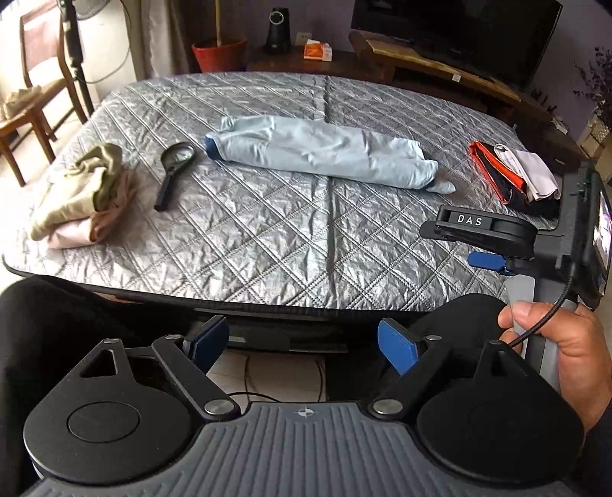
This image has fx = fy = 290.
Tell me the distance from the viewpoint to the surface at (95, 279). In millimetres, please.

317 mm.

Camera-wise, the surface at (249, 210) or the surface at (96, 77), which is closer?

The surface at (249, 210).

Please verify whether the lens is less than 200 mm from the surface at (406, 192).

No.

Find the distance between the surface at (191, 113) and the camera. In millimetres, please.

546 mm.

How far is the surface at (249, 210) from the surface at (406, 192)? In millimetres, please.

260 mm.

